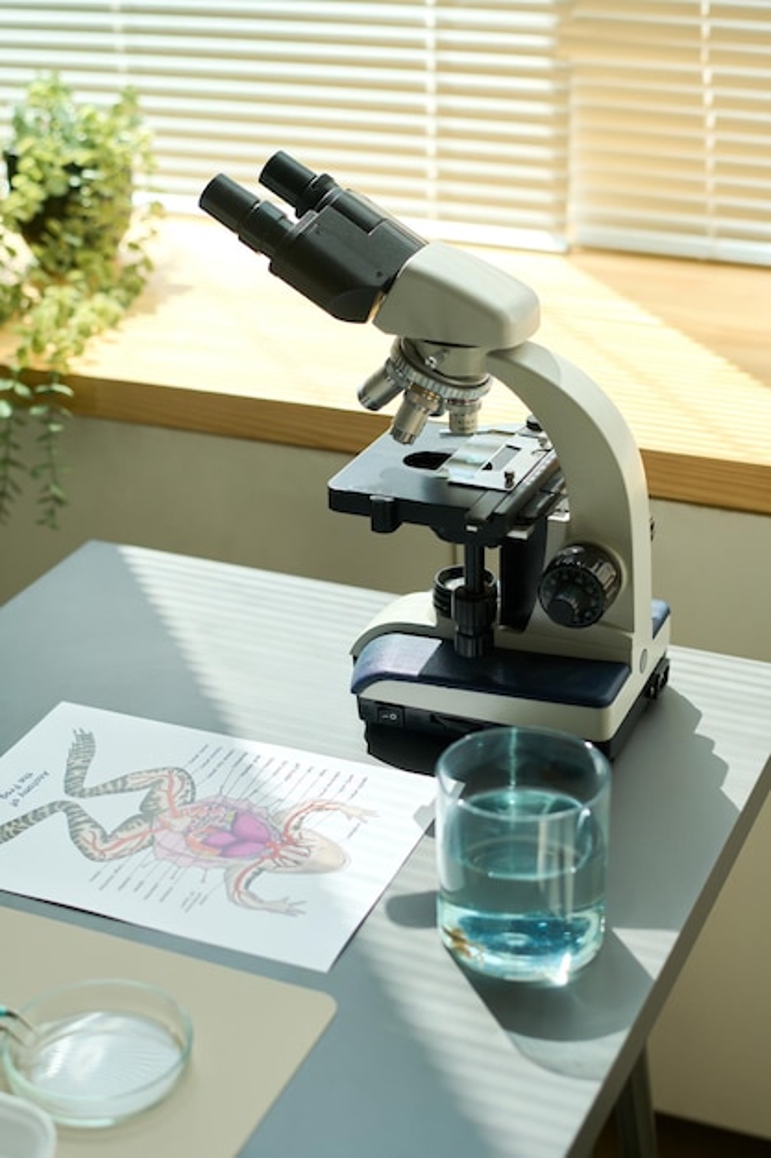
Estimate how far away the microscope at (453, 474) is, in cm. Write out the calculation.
Edges: (271, 154), (450, 740)
Actual size: about 35.5 cm
Size in the image = sqrt((450 - 271)^2 + (740 - 154)^2) = 613 px
Focal length: about 2420 px
Depth = focal length * actual size / size in the image = 2420 * 35.5 / 613 = 140.1 cm
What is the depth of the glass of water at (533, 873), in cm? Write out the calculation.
Edges: (522, 729), (522, 984)
Actual size: about 13.1 cm
Size in the image = 984 - 729 = 255 px
Depth = focal length * actual size / size in the image = 2420 * 13.1 / 255 = 124.3 cm
